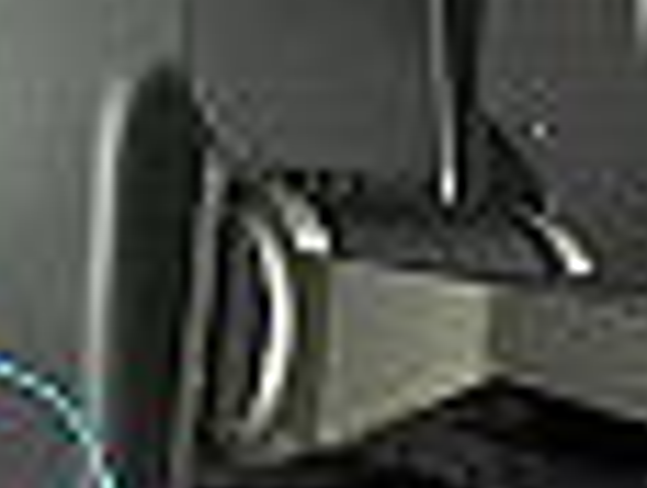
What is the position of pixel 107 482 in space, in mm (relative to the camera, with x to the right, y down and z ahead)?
(-94, 104, 443)

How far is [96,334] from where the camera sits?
452 millimetres

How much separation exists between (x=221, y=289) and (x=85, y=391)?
0.076 metres

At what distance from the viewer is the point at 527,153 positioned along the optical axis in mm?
604

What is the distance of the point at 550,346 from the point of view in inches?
12.49

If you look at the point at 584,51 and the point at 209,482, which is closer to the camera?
the point at 209,482

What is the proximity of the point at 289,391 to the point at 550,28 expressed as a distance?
12.47 inches

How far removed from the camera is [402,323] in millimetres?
367

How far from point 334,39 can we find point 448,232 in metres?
0.161

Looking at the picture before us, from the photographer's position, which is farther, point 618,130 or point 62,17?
point 618,130

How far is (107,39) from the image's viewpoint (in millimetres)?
462

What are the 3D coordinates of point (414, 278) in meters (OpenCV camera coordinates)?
(0.031, 0.012, 0.359)

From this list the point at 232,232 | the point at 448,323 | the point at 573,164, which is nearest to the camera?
the point at 448,323

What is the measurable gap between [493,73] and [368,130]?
0.081 metres

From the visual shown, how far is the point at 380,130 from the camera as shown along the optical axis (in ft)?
1.918

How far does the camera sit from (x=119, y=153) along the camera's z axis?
0.460m

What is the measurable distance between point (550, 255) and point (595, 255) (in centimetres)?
16.1

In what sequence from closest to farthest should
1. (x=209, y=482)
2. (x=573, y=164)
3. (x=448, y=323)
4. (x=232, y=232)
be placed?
(x=448, y=323)
(x=232, y=232)
(x=209, y=482)
(x=573, y=164)

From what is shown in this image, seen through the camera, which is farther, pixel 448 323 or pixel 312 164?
pixel 312 164

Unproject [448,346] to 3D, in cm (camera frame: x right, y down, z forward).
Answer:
(4.1, 3.4, 35.1)

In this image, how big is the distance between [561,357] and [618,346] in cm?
2.1

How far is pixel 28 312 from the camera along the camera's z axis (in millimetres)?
436

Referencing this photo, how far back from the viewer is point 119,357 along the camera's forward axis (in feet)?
1.490
